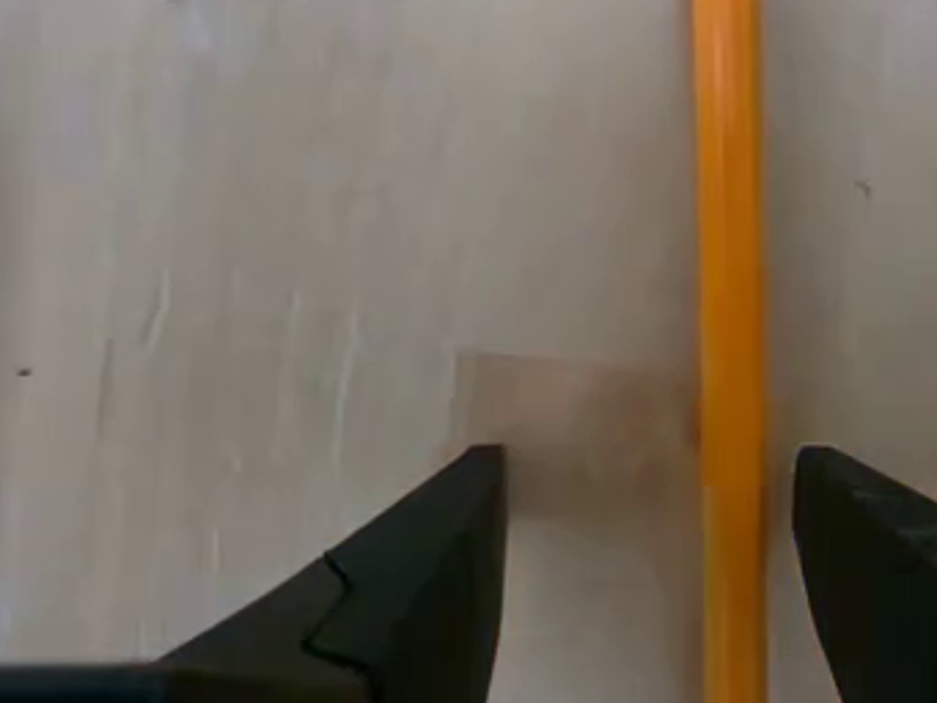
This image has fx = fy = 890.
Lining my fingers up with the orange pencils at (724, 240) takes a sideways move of 7 mm to the right.
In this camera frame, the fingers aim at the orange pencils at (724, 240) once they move up.
